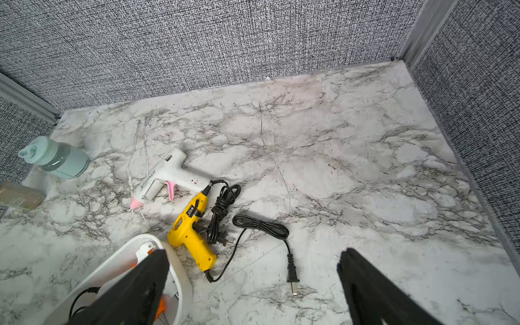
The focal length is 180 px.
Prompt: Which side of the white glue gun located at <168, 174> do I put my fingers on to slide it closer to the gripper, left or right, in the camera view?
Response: left

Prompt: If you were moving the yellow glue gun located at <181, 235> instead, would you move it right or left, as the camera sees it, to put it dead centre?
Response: right

